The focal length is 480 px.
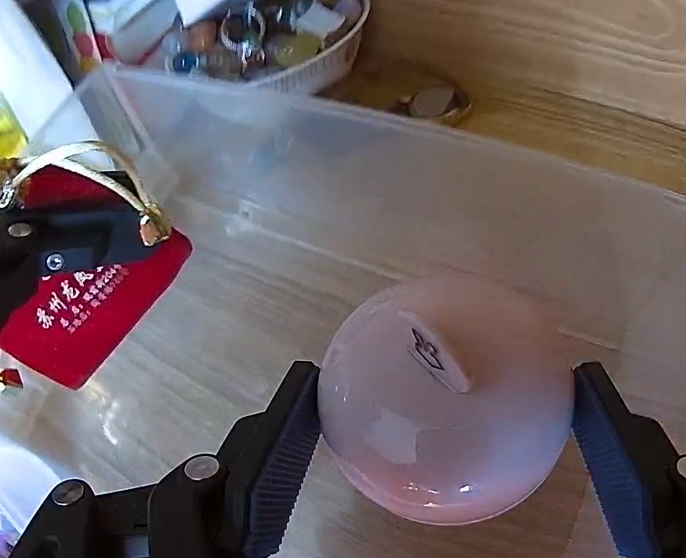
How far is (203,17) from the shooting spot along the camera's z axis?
206 mm

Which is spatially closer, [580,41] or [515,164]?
[515,164]

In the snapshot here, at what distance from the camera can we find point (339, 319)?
19.1cm

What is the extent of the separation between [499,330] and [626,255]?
6.5 cm

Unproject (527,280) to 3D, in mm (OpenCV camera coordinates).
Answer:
(68, 1, 170)

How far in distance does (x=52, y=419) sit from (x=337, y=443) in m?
0.173

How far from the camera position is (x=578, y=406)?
95mm

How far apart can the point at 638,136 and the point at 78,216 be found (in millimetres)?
246

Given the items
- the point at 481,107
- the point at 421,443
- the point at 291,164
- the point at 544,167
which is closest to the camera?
the point at 421,443

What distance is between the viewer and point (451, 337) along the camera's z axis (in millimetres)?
98

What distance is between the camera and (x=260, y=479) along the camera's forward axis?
7.9 cm

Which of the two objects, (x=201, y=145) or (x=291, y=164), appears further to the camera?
(x=201, y=145)

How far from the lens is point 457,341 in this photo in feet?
0.320

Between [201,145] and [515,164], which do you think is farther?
[201,145]

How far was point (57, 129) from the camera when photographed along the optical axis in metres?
0.181

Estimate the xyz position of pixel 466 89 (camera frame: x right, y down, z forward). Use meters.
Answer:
(0.065, -0.104, 0.245)

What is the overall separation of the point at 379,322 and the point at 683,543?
0.246 feet

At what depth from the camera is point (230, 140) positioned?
19.0cm

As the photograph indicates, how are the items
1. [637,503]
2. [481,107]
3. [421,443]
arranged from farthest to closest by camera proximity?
[481,107], [421,443], [637,503]

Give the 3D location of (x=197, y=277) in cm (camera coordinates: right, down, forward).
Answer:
(-6.7, 0.0, 21.6)

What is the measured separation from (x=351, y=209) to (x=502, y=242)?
2.44 inches

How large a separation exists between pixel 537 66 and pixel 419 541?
0.230 metres

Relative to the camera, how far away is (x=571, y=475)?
5.67 inches
